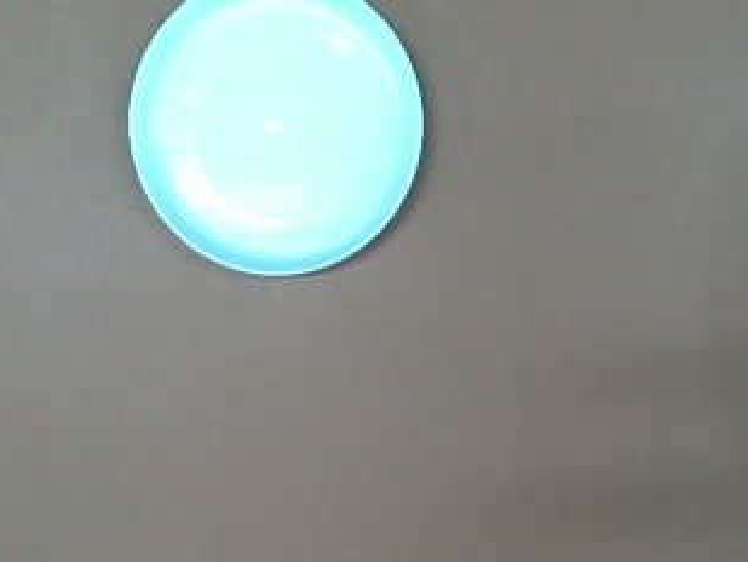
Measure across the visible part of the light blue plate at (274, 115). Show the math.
Physical size: about 18.6 cm
Edge pixels: (129, 123), (422, 123)
Size in the image = 422 - 129 = 293 px
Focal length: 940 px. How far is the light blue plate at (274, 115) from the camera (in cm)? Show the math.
Distance from the camera = focal length * physical size / size in the image = 940 * 18.6 / 293 = 59.7 cm
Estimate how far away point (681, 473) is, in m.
0.633
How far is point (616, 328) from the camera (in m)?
0.619
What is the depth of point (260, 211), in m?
0.610
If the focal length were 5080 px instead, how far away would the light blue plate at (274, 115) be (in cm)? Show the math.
Distance from the camera = focal length * physical size / size in the image = 5080 * 18.6 / 293 = 322.5 cm
